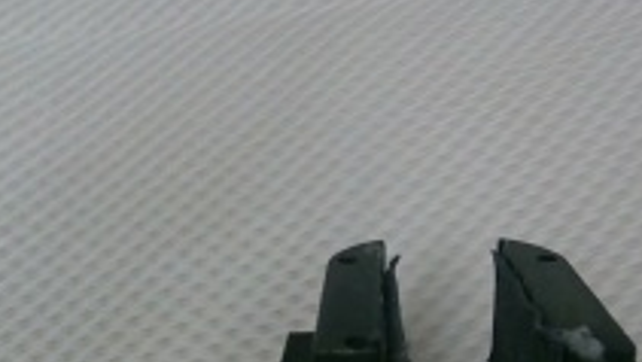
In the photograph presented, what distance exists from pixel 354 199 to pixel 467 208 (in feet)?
0.09

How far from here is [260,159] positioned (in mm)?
162

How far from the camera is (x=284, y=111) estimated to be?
0.545 feet

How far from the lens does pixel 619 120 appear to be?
0.498 feet

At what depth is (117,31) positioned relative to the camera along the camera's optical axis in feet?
0.60

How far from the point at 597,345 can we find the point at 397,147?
9.3 cm

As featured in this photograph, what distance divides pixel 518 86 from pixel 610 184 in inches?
1.28

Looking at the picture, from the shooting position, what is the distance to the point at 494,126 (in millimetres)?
156

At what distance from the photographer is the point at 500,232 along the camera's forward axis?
145 millimetres

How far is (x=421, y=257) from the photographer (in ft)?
0.48

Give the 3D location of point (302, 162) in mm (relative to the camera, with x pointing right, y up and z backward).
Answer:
(-4, 4, -160)

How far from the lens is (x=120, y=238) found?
6.24 inches

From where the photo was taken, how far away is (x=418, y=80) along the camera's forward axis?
16.5 centimetres

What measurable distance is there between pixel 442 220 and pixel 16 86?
0.377 ft

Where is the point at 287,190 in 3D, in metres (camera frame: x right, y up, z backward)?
(-0.007, -0.002, -0.157)

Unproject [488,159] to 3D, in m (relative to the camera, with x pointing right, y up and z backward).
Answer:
(0.039, 0.005, -0.153)

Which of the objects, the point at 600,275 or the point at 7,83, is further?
the point at 7,83

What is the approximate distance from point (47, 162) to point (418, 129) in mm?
91

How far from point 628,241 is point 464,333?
42 millimetres

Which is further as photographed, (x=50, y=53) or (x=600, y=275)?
(x=50, y=53)
